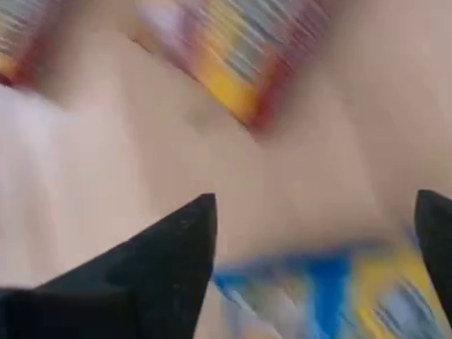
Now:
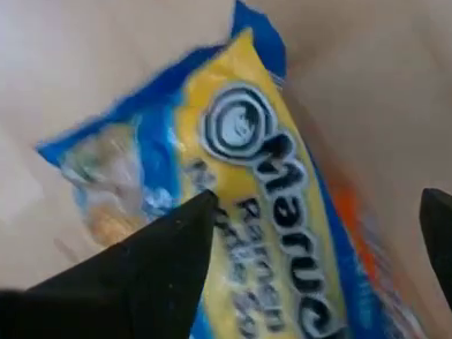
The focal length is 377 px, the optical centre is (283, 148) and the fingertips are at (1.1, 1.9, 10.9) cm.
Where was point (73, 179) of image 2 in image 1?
[233, 300]
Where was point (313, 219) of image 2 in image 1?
out of view
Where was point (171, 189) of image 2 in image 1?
[332, 337]
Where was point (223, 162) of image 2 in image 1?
[388, 330]
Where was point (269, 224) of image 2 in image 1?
out of view
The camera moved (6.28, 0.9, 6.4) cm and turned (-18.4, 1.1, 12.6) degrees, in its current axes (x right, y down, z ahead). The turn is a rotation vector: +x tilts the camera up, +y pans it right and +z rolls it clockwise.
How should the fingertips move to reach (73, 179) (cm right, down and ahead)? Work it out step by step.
Match in image 1: (233, 300)
Lens distortion: small
Without the rotation = (233, 300) rotated by (18.4, -1.1, -12.6) degrees = (249, 180)
Disparity in x = 249 - 73 = 176 px
Pixels from centre = 249 - 283 = -34 px
Depth = (focal length · move right - pixels from centre · move ahead) / disparity = (377 · 6.28 - (-34) · 6.4) / 176 = (2367.56 - (-217.6)) / 176 = 2585.16 / 176 = 14.7 cm
Right of the camera = (x - centre x) · depth / focal length = (73 - 283) · 14.7 / 377 = -8.2 cm
Down from the camera = (y - centre y) · depth / focal length = (179 - 148) · 14.7 / 377 = 1.2 cm
From the fingertips = (right, down, depth) - fingertips = (-8.2, 1.2, 14.7) - (1.1, 1.9, 10.9) = (-9.3, -0.7, 3.8) cm
Between the fingers? no
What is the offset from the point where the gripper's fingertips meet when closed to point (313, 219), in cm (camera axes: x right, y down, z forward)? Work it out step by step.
Match in image 1: out of view, so can't triangulate
Estimated depth ≈ 9.8 cm
Right of the camera = (x - centre x) · depth / focal length = (313 - 283) · 9.8 / 377 = 0.8 cm
Down from the camera = (y - centre y) · depth / focal length = (219 - 148) · 9.8 / 377 = 1.8 cm
From the fingertips = (right, down, depth) - fingertips = (0.8, 1.8, 9.8) - (1.1, 1.9, 10.9) = (-0.3, -0.1, -1.1) cm
Between the fingers? yes
